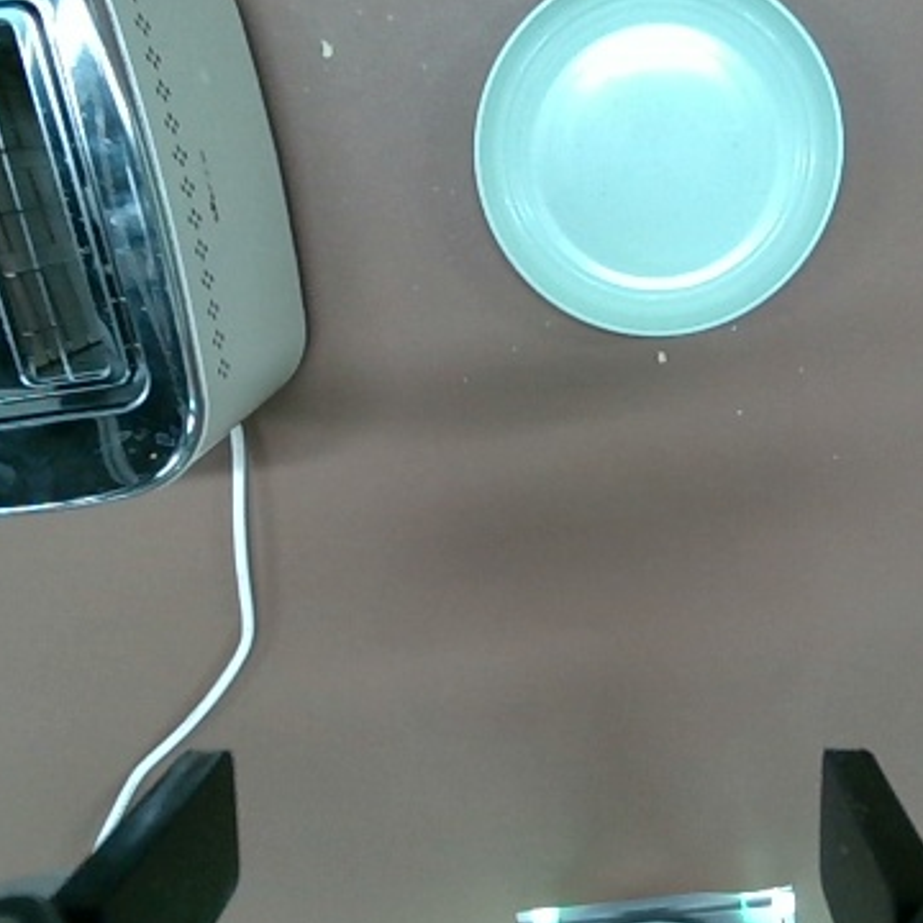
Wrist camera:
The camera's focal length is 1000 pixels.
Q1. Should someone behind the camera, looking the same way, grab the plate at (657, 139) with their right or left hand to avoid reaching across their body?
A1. right

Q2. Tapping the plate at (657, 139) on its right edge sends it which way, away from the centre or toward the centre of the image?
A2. toward the centre

